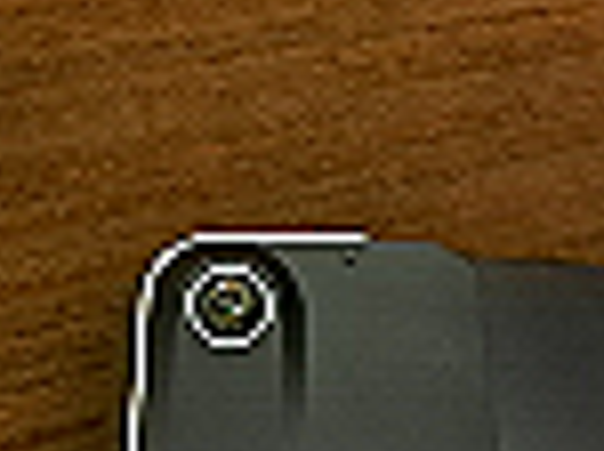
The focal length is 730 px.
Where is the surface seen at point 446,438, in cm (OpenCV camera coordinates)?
(9.0, 13.3, 44.8)

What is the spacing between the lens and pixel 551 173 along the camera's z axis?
2.809 ft

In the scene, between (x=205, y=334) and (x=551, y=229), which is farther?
(x=551, y=229)

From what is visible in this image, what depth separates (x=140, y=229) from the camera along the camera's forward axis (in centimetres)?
76.3

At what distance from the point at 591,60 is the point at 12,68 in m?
0.671

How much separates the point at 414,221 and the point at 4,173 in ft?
1.430

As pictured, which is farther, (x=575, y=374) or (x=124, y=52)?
(x=124, y=52)

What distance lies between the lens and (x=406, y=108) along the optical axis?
842 mm

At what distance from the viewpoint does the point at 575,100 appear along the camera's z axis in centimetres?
88.2

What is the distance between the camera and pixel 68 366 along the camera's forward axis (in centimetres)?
71.4

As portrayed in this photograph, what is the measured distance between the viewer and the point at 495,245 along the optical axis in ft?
2.699

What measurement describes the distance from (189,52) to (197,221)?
192mm

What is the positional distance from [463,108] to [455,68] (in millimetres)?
50

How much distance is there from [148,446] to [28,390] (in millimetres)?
334

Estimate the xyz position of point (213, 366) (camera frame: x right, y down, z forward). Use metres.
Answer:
(-0.054, 0.086, 0.442)

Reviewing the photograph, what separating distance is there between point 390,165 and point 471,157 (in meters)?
0.097

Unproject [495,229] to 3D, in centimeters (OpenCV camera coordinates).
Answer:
(22.0, 0.5, 82.8)

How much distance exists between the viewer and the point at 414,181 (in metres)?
0.825

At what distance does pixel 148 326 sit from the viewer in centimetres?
44.7

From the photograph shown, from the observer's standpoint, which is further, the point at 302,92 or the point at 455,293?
the point at 302,92

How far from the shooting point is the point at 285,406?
1.444 feet
